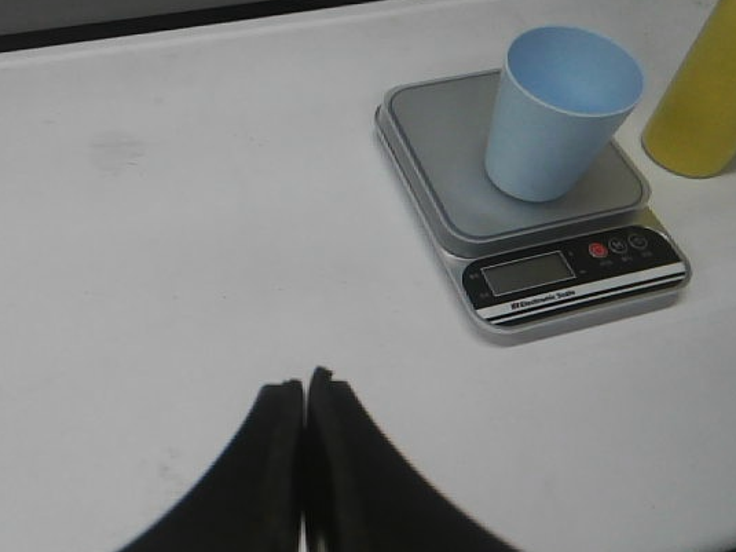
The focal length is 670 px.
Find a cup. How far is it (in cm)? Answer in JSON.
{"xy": [570, 84], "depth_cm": 40.9}
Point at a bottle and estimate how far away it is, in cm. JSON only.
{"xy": [692, 135], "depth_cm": 47.2}
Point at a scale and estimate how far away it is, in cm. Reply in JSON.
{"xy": [582, 259], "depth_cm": 42.3}
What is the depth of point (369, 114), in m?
0.524
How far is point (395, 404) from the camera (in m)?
0.383
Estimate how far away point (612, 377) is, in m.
0.397
